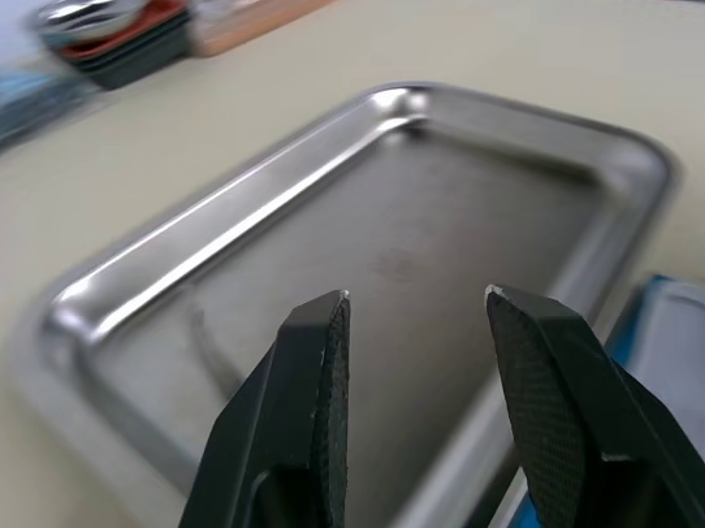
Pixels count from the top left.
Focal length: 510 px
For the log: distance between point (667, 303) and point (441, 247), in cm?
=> Best guess: 10.7 cm.
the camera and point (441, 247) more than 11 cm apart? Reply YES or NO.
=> YES
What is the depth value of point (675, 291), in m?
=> Around 0.219 m.
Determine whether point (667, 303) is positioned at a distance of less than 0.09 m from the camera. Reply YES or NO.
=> NO
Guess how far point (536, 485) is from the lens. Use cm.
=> Estimated at 7.8 cm.
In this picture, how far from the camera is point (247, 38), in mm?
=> 548 mm or so.
